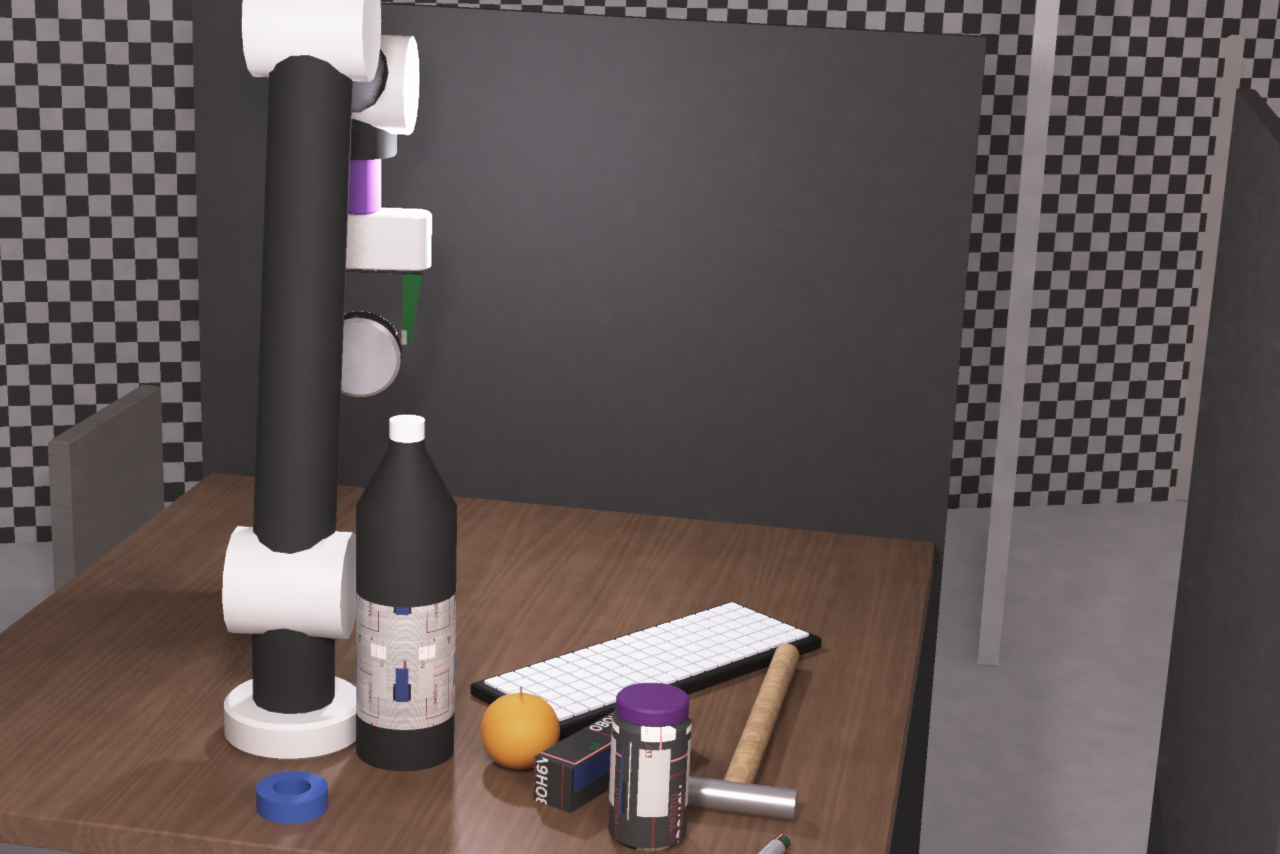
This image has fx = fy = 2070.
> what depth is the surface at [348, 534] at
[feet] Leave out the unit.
6.1
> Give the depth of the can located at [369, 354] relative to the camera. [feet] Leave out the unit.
7.0
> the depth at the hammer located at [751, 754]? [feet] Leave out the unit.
6.0
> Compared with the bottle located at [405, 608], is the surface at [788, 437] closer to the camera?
No.
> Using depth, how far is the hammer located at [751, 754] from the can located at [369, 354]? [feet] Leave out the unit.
2.0
